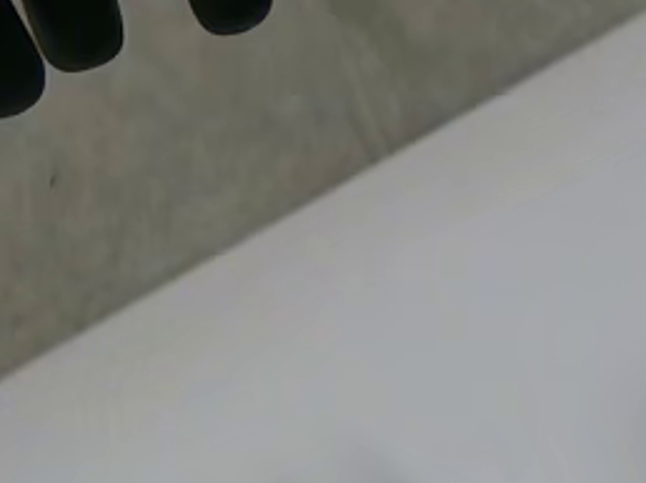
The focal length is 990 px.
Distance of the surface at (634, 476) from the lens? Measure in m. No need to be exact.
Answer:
Close to 0.29m.
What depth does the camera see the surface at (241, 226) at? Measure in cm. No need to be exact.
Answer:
Roughly 69cm from the viewpoint.
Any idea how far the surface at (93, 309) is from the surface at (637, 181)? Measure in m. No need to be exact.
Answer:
Straight line: 0.37m.
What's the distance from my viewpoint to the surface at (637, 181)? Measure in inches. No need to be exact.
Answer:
Its depth is about 19in.
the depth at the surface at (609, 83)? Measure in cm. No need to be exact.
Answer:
Estimated at 63cm.
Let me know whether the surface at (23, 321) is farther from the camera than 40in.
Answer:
nope
